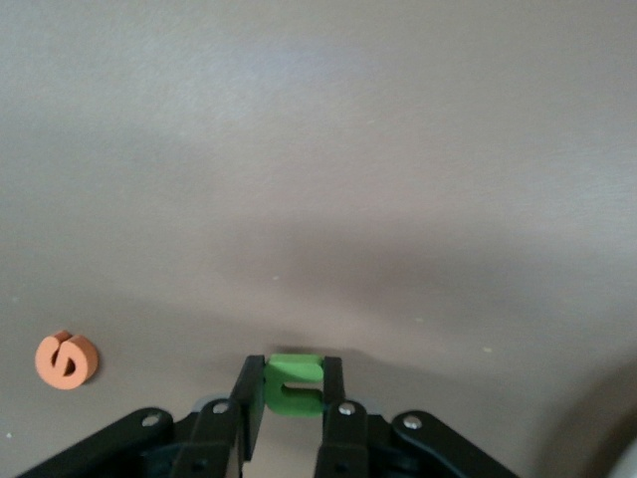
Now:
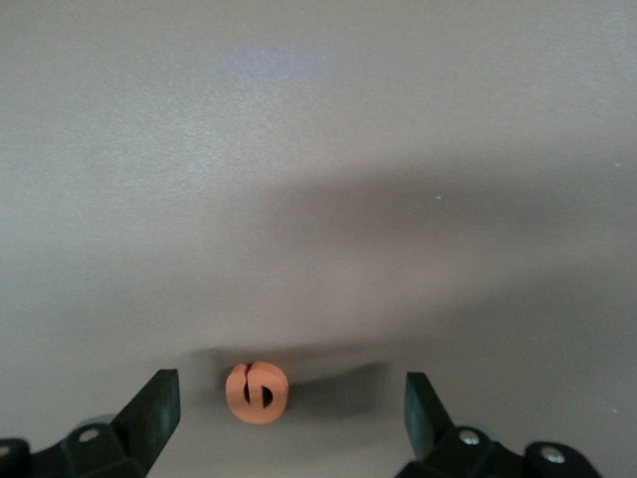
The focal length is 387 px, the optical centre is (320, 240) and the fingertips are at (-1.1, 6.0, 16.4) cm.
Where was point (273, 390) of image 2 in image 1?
[77, 362]
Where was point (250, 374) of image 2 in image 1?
[63, 344]
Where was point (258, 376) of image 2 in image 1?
[69, 349]
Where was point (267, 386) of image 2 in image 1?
[73, 358]
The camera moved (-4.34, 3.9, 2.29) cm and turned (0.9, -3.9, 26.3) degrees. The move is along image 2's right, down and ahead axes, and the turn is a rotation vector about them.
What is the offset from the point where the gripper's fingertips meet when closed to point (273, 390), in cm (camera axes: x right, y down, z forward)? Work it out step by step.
In image 1: (77, 362)
Lens distortion: small
Without the rotation = (77, 362) rotated by (-0.9, 3.9, -26.3) degrees = (187, 451)
Shift in x = 187 - 273 = -86 px
Pixels from centre = 187 - 320 = -133 px
Depth = (focal length · move right - pixels from centre · move ahead) / shift = (387 · (-4.34) - (-133) · 2.29) / (-86) = (-1679.58 - (-304.57)) / (-86) = -1375.01 / (-86) = 16.0 cm
Right of the camera = (x - centre x) · depth / focal length = (273 - 320) · 16.0 / 387 = -1.9 cm
Down from the camera = (y - centre y) · depth / focal length = (390 - 240) · 16.0 / 387 = 6.2 cm
Offset = (right, down, depth) - fingertips = (-1.9, 6.2, 16.0) - (-1.1, 6.0, 16.4) = (-0.8, 0.2, -0.4) cm
Between the fingers? yes
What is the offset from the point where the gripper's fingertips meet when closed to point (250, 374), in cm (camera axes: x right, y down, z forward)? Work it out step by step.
In image 1: (63, 344)
Lens distortion: small
Without the rotation = (63, 344) rotated by (-0.9, 3.9, -26.3) degrees = (168, 441)
Shift in x = 168 - 250 = -82 px
Pixels from centre = 168 - 320 = -152 px
Depth = (focal length · move right - pixels from centre · move ahead) / shift = (387 · (-4.34) - (-152) · 2.29) / (-82) = (-1679.58 - (-348.08)) / (-82) = -1331.5 / (-82) = 16.2 cm
Right of the camera = (x - centre x) · depth / focal length = (250 - 320) · 16.2 / 387 = -2.9 cm
Down from the camera = (y - centre y) · depth / focal length = (374 - 240) · 16.2 / 387 = 5.6 cm
Offset = (right, down, depth) - fingertips = (-2.9, 5.6, 16.2) - (-1.1, 6.0, 16.4) = (-1.8, -0.4, -0.2) cm
Between the fingers? yes
